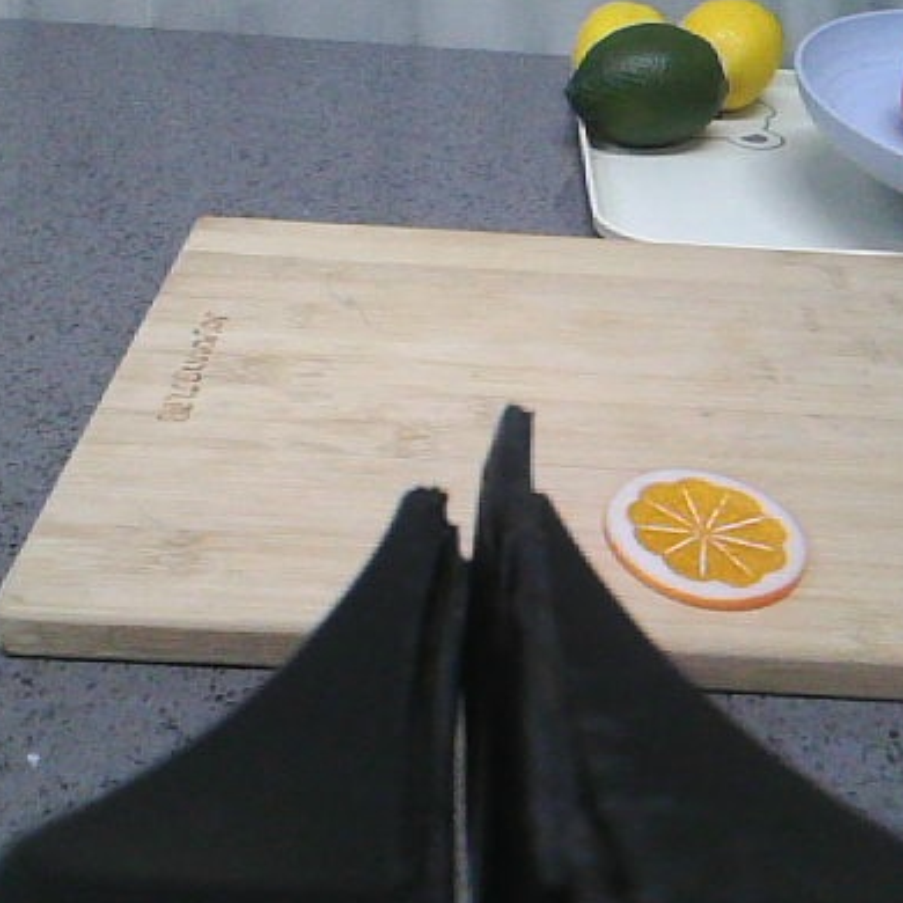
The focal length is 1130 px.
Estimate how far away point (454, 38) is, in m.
0.791
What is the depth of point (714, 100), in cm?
61.9
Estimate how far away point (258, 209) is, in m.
0.549
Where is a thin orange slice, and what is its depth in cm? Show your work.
Pixel: (695, 533)
Endpoints: (608, 507), (801, 571)
Size in the image = sqrt((801 - 608)^2 + (571 - 507)^2) = 203 px
True size: about 5.7 cm
Distance from the camera = focal length * true size / size in the image = 1130 * 5.7 / 203 = 31.7 cm
